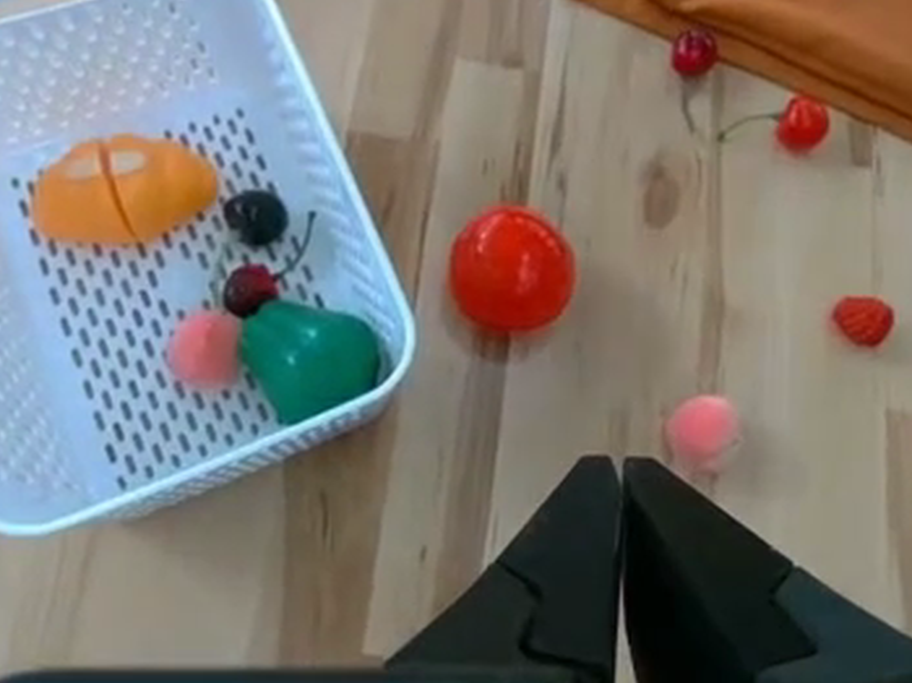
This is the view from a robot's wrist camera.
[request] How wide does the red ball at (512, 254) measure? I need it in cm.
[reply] The red ball at (512, 254) has a width of 5.3 cm.
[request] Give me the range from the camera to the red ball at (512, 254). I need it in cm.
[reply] Looking through the camera, the red ball at (512, 254) is about 35.2 cm away.
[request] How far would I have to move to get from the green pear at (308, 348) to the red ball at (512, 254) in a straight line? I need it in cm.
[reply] The 3D distance between the green pear at (308, 348) and the red ball at (512, 254) comes to 9.0 cm.
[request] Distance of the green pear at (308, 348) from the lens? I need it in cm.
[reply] The green pear at (308, 348) lies at roughly 32.5 cm from the camera.
